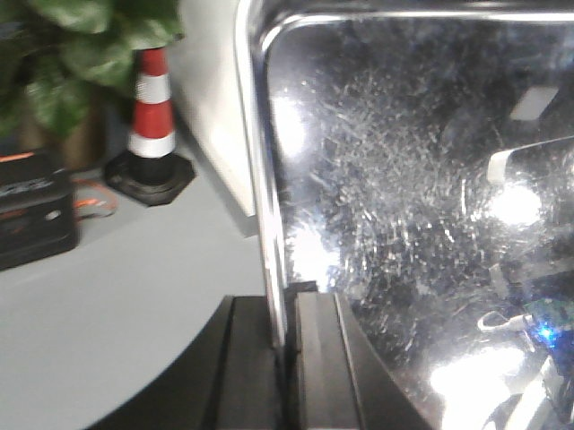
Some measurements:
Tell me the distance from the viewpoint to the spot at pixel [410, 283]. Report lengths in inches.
6.8 inches.
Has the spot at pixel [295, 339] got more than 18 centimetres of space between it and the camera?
No.
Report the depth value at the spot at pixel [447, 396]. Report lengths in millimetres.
174 millimetres.
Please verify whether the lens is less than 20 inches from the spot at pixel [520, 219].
Yes.
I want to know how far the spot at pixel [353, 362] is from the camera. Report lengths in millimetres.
84 millimetres.
